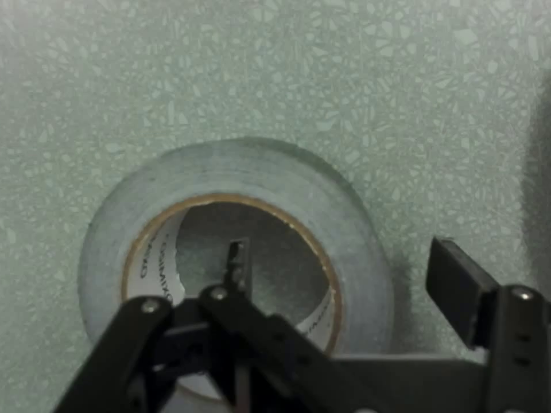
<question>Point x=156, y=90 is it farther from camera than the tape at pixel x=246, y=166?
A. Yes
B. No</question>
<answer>A. Yes</answer>
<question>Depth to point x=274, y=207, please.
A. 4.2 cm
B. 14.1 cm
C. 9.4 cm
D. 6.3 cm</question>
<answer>B. 14.1 cm</answer>
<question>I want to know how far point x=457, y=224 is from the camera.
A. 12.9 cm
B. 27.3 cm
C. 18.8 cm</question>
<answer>C. 18.8 cm</answer>
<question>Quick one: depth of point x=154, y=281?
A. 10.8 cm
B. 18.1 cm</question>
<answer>B. 18.1 cm</answer>
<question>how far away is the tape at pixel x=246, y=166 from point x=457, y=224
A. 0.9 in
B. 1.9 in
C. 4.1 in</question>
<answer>C. 4.1 in</answer>
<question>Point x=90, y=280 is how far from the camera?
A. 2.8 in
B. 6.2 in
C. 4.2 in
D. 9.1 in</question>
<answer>B. 6.2 in</answer>
